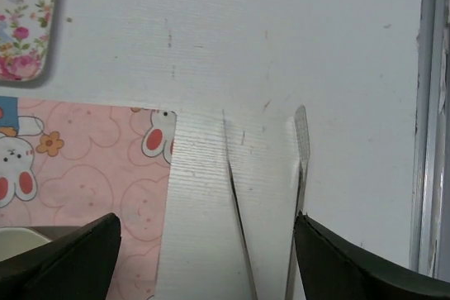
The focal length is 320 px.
The straight-line distance between the gripper tips and the tray near (7,49) is 34 cm.
